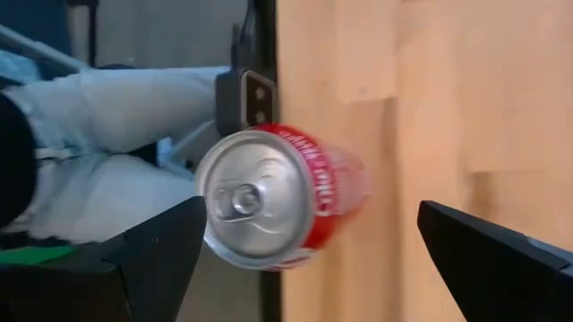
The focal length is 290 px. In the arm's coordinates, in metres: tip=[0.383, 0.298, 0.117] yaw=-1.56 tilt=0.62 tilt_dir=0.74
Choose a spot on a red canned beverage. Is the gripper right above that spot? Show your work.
Red canned beverage: pixel (281, 182)
Where the gripper would land: (322, 210)
Gap right in the picture ≈ -0.015 m
Gap up in the picture ≈ 0.010 m
Picture right, in the arm's axes = (cos(yaw), sin(yaw)) = (cos(-1.56), sin(-1.56)) = (0.011, -1.000)
Picture up, in the arm's axes = (-sin(yaw), cos(yaw)) = (1.000, 0.011)
Move = gap right * picture right + gap up * picture up = -0.015 * (0.011, -1.000) + 0.010 * (1.000, 0.011) = (0.010, 0.015) m
New position = tip + move = (0.383, 0.298) + (0.010, 0.015) = (0.393, 0.313) m
Length of the move = sqrt(0.010^2 + 0.015^2) = 0.018 m
Lined up (within 0.02 m)? 0.018 < 0.02, so yes
